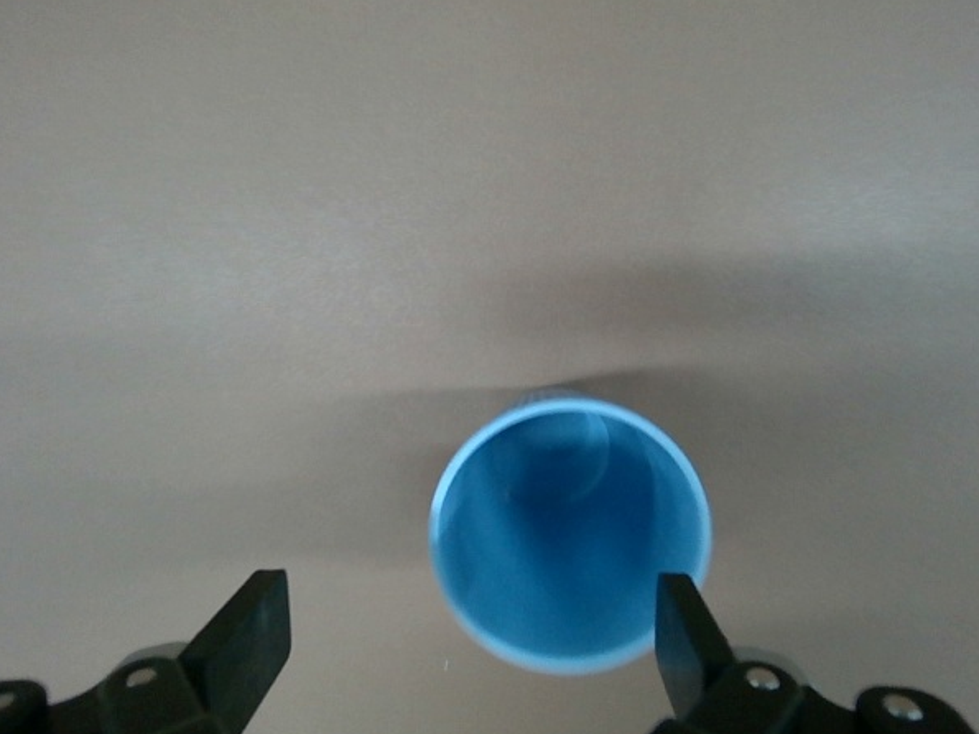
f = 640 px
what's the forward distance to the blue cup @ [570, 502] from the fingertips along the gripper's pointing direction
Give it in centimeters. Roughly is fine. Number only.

11

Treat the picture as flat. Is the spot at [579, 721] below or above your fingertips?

below

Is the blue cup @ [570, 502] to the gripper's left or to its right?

right

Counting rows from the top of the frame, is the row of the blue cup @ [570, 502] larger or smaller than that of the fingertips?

smaller

